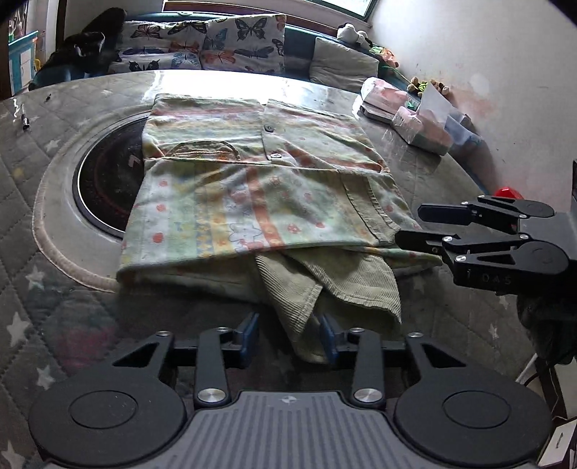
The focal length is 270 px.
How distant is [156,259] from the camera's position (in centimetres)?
15.9

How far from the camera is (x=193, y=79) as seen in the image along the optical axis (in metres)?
0.404

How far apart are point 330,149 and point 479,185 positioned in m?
1.601

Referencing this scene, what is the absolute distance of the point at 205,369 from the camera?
7.4 centimetres

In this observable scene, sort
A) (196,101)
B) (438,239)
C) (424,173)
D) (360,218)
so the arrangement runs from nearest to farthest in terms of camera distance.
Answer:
(438,239), (360,218), (196,101), (424,173)

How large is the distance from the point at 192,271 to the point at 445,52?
2.463 meters

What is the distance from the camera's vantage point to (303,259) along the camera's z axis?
0.192 metres

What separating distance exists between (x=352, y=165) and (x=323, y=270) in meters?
0.195

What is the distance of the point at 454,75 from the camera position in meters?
1.454

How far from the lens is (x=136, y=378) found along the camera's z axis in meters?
0.059

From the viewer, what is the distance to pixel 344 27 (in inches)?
63.16

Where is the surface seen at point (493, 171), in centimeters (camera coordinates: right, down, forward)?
(138.0, -56.2, 137.8)

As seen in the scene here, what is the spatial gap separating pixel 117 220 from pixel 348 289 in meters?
0.197

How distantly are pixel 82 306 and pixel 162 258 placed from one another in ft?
0.228

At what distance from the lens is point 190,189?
21.8 cm

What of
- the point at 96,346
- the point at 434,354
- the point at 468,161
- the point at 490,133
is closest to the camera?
the point at 434,354

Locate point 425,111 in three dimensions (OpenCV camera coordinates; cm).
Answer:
(28.7, -30.4, 46.3)

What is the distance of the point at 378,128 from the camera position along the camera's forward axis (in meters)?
0.484

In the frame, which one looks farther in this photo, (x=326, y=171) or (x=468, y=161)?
(x=468, y=161)

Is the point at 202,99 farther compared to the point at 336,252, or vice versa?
the point at 202,99

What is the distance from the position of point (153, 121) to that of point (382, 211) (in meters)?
0.300

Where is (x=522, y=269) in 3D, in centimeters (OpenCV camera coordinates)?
(13.7, 0.9, 11.5)

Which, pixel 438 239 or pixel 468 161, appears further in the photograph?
pixel 468 161
